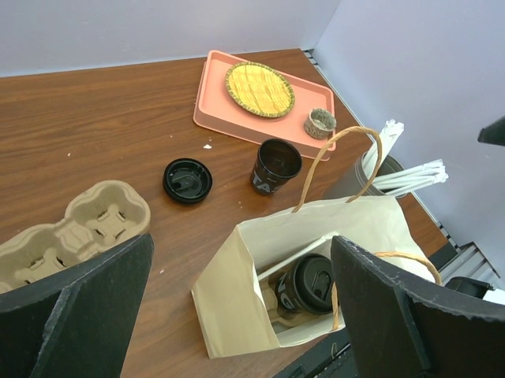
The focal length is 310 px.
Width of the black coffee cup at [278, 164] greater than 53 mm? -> yes
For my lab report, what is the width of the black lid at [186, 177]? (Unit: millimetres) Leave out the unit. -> 89
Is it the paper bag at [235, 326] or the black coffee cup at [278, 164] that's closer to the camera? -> paper bag
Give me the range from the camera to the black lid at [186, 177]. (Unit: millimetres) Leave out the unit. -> 582
